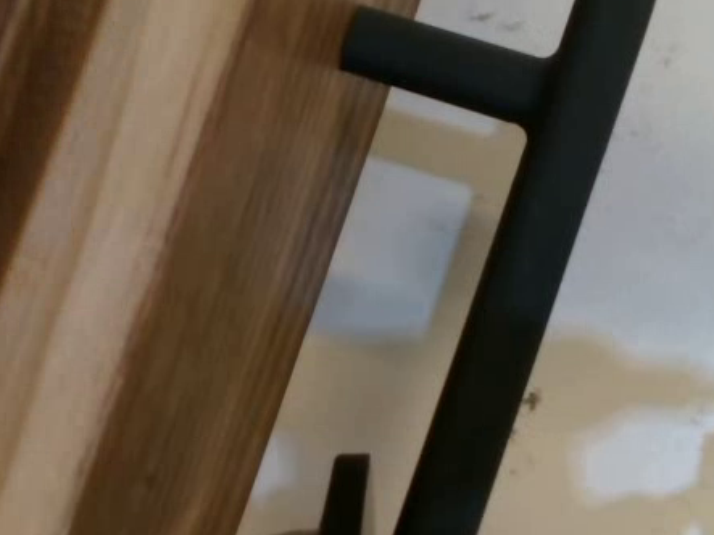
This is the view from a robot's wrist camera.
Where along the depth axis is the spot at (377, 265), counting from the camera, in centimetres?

It's roughly 26.1 centimetres from the lens.

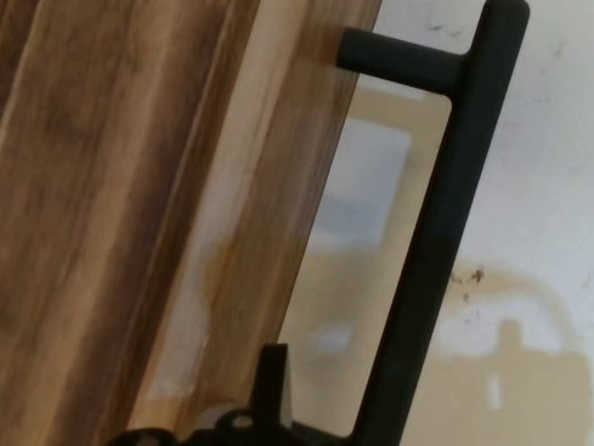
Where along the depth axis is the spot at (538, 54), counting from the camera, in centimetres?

It's roughly 29.9 centimetres from the lens.

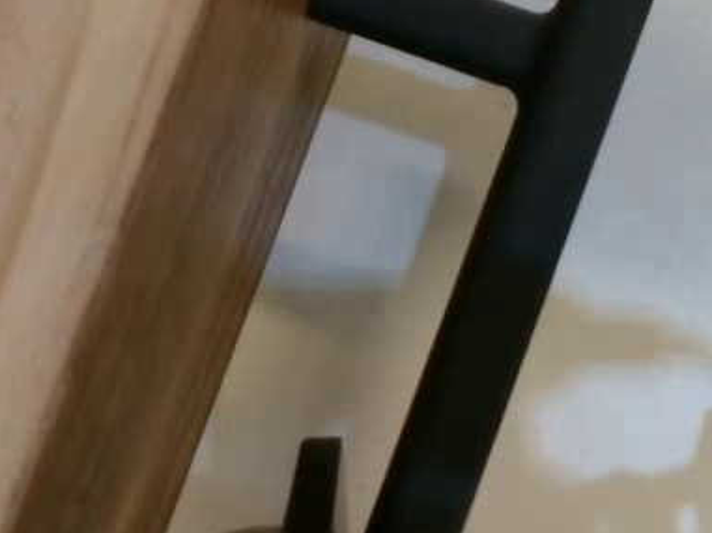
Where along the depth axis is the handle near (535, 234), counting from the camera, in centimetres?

It's roughly 16.8 centimetres from the lens.

